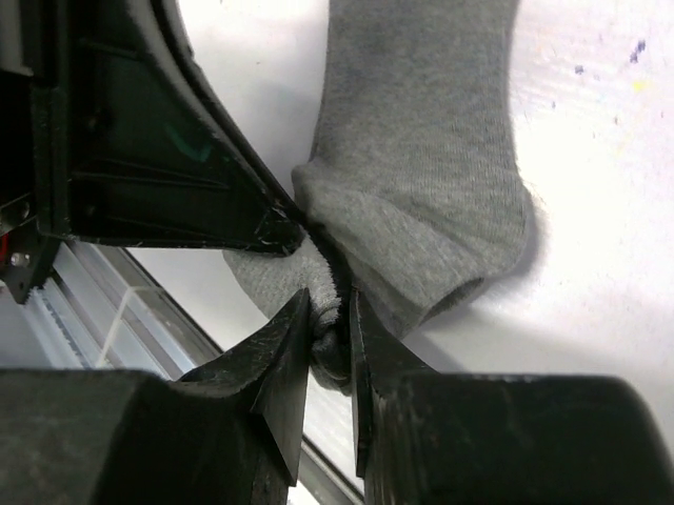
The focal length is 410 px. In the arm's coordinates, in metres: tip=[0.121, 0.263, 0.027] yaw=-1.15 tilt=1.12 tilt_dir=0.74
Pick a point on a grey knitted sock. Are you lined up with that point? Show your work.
Grey knitted sock: pixel (411, 181)
Where the gripper would land if it went straight down: (330, 301)
Offset right in the image ≈ 0.025 m
Offset up in the image ≈ 0.045 m
Image right, in the arm's axes = (cos(yaw), sin(yaw)) = (cos(-1.15), sin(-1.15)) = (0.408, -0.913)
Image up, in the arm's axes = (-sin(yaw), cos(yaw)) = (0.913, 0.408)
Move = offset right · image right + offset up · image up = 0.025 · (0.408, -0.913) + 0.045 · (0.913, 0.408) = (0.051, -0.004) m
Target = tip + move = (0.121, 0.263) + (0.051, -0.004) = (0.172, 0.259) m
Length of the move = √(0.051² + (-0.004)²) = 0.051 m
Lined up (within 0.02 m)? 0.051 ≥ 0.02, so no
